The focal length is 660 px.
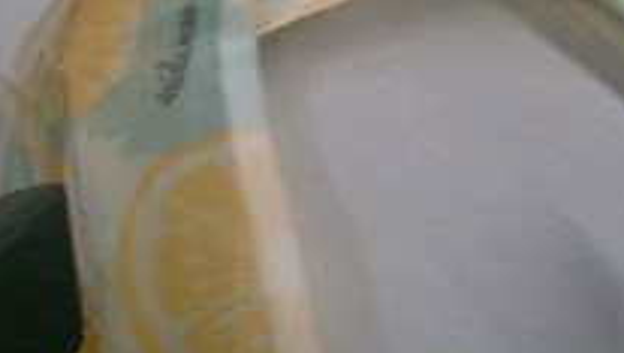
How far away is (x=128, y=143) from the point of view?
109mm

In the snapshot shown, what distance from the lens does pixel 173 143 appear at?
0.110 metres

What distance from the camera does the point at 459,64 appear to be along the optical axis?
0.137 m

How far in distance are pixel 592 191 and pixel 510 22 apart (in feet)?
0.134

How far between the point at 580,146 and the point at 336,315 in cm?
5.8

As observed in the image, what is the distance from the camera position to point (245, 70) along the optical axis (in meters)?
0.116

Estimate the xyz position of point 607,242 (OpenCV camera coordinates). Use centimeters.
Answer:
(5.5, 1.2, 11.9)

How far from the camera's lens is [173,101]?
0.113 meters

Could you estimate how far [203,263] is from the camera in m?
0.103

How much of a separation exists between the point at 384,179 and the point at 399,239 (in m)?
0.013

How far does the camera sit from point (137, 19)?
4.59 inches

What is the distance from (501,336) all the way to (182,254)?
0.058 metres

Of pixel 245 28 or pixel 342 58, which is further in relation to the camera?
pixel 342 58

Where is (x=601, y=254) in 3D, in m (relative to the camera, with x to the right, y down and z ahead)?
(0.053, 0.014, 0.118)

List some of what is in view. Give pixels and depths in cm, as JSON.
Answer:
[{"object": "lemon-print handle strap", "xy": [221, 257], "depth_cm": 10.4}]

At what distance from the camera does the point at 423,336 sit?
117 millimetres

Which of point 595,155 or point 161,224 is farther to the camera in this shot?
point 595,155

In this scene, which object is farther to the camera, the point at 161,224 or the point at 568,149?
the point at 568,149
